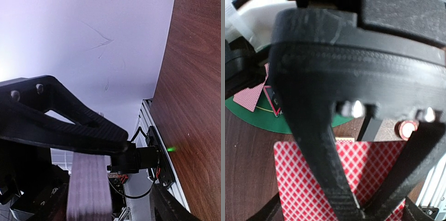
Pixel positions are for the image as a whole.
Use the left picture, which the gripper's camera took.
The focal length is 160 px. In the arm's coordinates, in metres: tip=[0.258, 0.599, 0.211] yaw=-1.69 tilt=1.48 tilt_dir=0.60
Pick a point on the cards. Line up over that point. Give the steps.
Cards: at (89, 188)
Going straight down, the gripper lands at: (112, 193)
Error right in the picture ≈ 0.047 m, after correcting for the viewing angle (in raw pixels, the point is left of the landing spot)
Error up in the picture ≈ 0.006 m
Picture right, in the arm's axes = (cos(yaw), sin(yaw)) = (cos(-1.69), sin(-1.69)) = (-0.119, -0.993)
Picture up, in the arm's axes = (-sin(yaw), cos(yaw)) = (0.993, -0.119)
Move = error right * picture right + error up * picture up = 0.047 * (-0.119, -0.993) + 0.006 * (0.993, -0.119) = (0.000, -0.047) m
Target = tip + move = (0.258, 0.599) + (0.000, -0.047) = (0.258, 0.552) m
Length of the move = sqrt(0.000^2 + (-0.047)^2) = 0.047 m
Lined up already (within 0.02 m)? 0.047 >= 0.02, so no
